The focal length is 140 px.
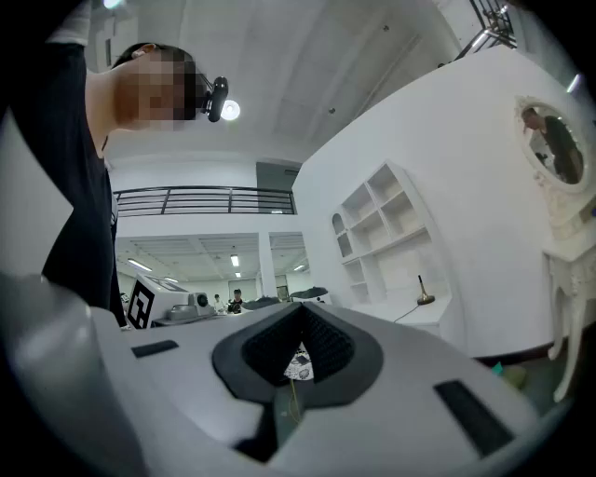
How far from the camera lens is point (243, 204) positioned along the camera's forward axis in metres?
2.93

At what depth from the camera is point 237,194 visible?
2.94 meters

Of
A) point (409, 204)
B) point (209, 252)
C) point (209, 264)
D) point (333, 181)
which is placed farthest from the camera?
point (209, 264)

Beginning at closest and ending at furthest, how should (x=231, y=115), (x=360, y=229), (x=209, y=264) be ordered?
(x=360, y=229) → (x=231, y=115) → (x=209, y=264)

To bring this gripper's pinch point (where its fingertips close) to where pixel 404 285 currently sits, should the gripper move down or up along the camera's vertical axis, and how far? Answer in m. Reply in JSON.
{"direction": "down", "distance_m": 0.421}

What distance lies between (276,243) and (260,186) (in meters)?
1.59

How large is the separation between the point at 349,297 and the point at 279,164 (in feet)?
12.45

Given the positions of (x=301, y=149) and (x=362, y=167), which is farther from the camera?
(x=301, y=149)

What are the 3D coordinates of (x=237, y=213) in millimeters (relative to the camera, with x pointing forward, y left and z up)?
(2617, 1252, 416)

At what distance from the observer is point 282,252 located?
419.7cm

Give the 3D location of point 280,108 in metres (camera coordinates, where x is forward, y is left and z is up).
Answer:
(3.175, 0.589, 3.577)

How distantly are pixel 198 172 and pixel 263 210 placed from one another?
1909 millimetres

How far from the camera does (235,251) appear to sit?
3.46 metres

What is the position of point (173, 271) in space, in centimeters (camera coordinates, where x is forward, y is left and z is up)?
(386.0, 448.7, -128.8)

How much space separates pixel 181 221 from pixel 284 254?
295.4cm

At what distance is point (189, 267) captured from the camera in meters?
3.81

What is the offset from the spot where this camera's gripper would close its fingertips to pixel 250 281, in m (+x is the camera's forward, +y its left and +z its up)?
(5.851, 2.268, -2.057)

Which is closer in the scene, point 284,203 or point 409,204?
point 409,204

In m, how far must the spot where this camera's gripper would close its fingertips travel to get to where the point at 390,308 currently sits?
1.32

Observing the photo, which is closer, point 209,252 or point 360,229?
point 360,229

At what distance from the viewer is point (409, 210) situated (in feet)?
3.50

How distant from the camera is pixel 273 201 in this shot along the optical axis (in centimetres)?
320.8

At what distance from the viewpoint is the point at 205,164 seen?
9.818 ft

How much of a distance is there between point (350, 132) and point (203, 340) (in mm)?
2238

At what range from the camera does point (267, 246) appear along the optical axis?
258.9cm

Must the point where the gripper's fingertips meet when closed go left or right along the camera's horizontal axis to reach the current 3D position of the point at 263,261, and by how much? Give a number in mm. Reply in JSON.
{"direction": "left", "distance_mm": 684}

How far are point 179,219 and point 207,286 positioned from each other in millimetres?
4323
